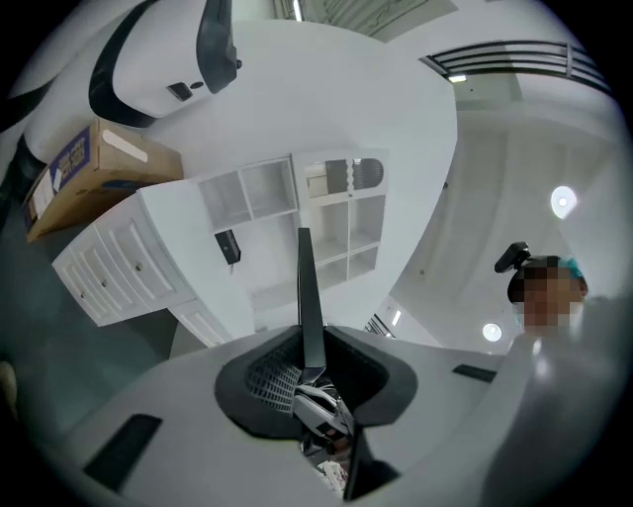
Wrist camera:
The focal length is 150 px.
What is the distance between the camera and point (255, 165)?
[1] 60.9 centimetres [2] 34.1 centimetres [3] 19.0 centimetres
[1] 60.9 centimetres

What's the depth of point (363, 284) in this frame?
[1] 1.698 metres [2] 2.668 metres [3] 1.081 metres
[1] 1.698 metres

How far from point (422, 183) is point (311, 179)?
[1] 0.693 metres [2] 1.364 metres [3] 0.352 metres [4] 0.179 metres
[2] 1.364 metres

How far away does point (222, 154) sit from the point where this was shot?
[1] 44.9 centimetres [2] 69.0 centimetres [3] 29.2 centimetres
[2] 69.0 centimetres

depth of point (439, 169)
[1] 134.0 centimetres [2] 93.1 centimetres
[1] 134.0 centimetres

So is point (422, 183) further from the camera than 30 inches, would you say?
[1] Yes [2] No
[1] Yes

